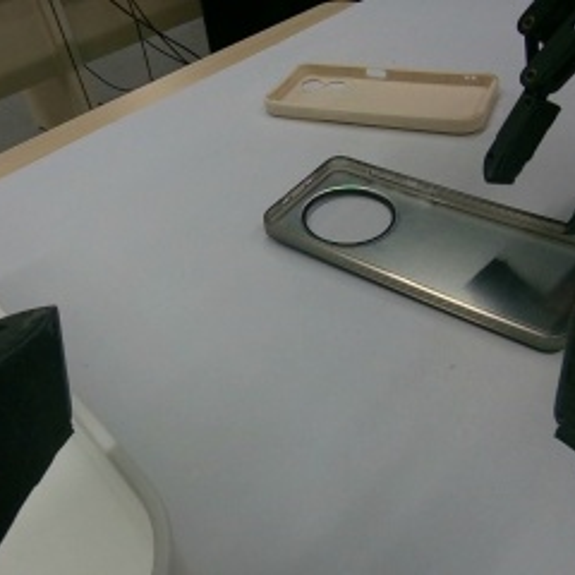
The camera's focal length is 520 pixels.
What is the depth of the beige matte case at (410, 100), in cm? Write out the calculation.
Actual size ≈ 17.1 cm
Edge pixels: (272, 92), (492, 105)
Size in the image = sqrt((492 - 272)^2 + (105 - 92)^2) = 220 px
Depth = focal length * actual size / size in the image = 520 * 17.1 / 220 = 40.4 cm
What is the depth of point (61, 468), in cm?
21.0
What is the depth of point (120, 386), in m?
0.237
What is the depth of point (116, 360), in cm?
24.9
